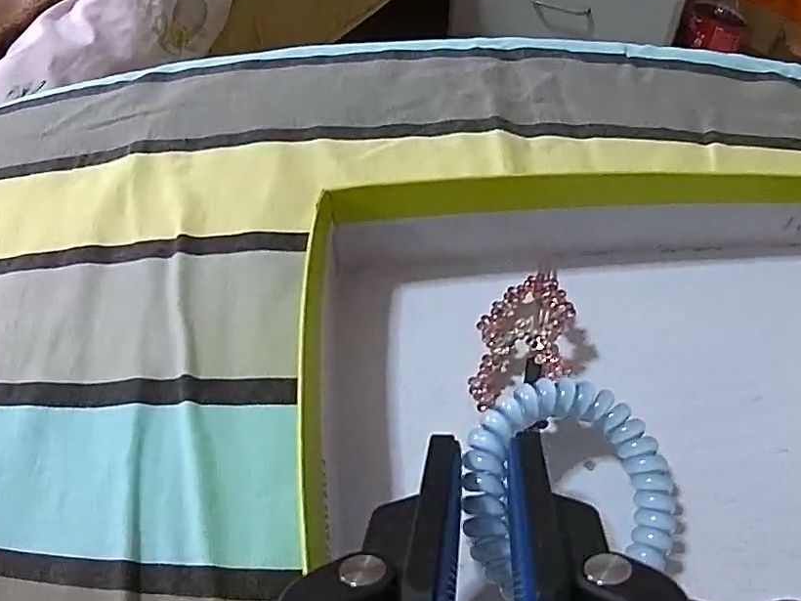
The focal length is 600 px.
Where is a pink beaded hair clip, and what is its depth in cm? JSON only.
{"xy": [535, 310], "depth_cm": 16.5}
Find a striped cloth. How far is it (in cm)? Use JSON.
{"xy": [63, 447], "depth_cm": 13.5}
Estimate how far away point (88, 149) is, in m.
0.202
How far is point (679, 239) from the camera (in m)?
0.187
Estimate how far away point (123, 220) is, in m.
0.182
